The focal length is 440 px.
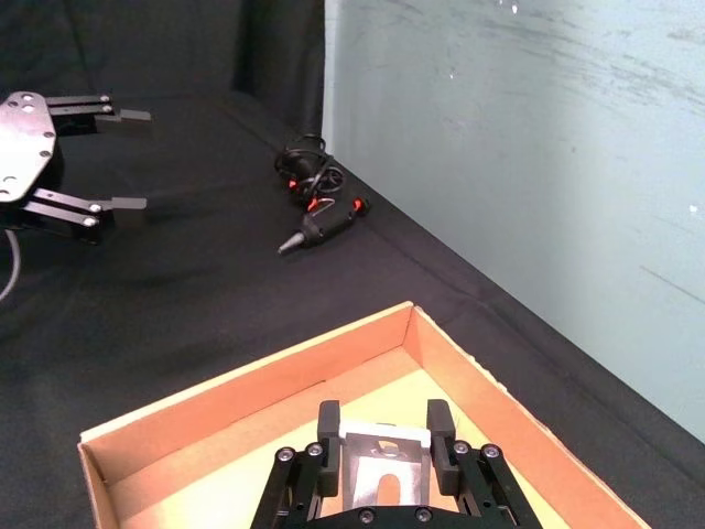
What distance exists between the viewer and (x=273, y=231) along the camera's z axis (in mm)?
413

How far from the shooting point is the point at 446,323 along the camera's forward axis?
345 millimetres

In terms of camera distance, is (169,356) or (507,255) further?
(507,255)

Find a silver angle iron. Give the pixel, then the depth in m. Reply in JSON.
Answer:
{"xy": [382, 461], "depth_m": 0.154}

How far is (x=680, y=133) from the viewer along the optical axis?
0.473 meters

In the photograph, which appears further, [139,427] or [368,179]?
[368,179]

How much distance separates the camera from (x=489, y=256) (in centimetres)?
74.8

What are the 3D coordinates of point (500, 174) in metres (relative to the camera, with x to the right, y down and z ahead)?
(0.236, -0.144, 0.685)

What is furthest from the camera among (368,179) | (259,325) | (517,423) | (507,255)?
(368,179)

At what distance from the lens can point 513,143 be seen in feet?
2.132

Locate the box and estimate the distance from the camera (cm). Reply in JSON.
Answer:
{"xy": [221, 398], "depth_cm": 23.4}

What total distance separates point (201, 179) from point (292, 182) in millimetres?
116

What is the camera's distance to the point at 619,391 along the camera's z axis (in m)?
0.309

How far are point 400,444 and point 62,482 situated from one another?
0.596 feet

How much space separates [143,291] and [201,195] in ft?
0.490

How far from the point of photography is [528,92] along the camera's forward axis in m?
0.608

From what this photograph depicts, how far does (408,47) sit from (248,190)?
0.491 meters

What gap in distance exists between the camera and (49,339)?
0.282m

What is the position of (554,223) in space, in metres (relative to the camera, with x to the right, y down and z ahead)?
(0.295, -0.061, 0.628)
